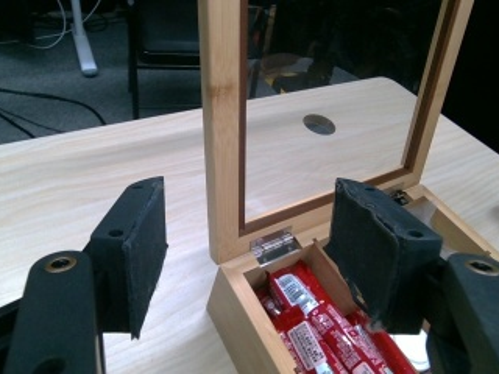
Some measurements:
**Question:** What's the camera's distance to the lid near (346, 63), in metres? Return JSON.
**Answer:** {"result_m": 0.233}

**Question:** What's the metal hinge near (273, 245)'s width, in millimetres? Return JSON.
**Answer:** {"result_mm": 18}

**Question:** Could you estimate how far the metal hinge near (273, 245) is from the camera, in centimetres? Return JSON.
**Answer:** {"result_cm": 25.4}

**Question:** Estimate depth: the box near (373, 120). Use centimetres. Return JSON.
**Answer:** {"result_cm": 27.5}

